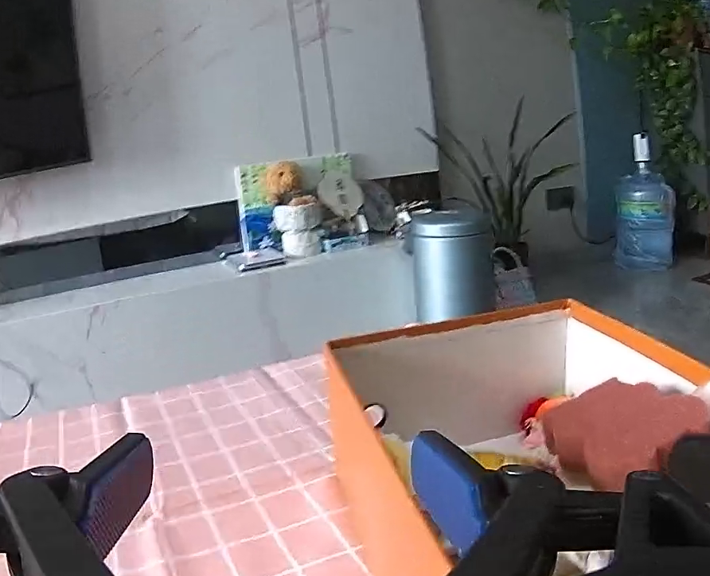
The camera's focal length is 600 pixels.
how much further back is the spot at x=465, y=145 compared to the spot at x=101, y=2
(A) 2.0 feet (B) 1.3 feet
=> (A) 2.0 feet
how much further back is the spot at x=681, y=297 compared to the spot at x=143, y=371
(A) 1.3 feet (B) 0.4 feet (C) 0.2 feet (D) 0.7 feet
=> (A) 1.3 feet
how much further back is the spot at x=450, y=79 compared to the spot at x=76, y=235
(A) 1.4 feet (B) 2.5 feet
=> (A) 1.4 feet
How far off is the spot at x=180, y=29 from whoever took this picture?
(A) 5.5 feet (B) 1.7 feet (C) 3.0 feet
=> (A) 5.5 feet
